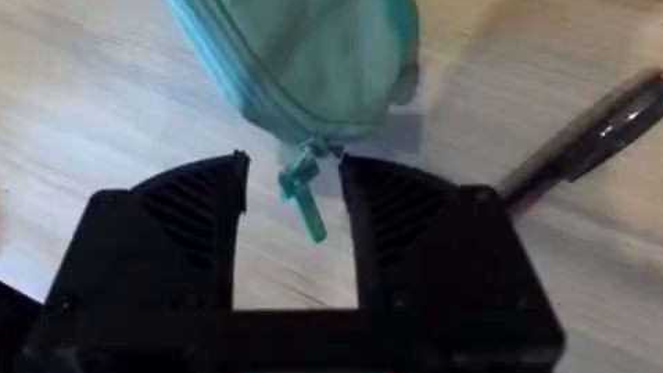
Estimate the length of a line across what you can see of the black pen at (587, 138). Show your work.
Physical size ~ 2.1 cm
Endpoints: (572, 119), (604, 161)
Size in the image = sqrt((604 - 572)**2 + (161 - 119)**2) = 53 px
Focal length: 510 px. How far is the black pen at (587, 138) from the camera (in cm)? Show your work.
Depth = focal length * physical size / size in the image = 510 * 2.1 / 53 = 20.2 cm
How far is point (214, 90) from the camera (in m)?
0.278
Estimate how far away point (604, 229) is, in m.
0.230
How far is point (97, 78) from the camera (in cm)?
30.2
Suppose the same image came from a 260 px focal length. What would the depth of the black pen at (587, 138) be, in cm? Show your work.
Depth = focal length * physical size / size in the image = 260 * 2.1 / 53 = 10.3 cm
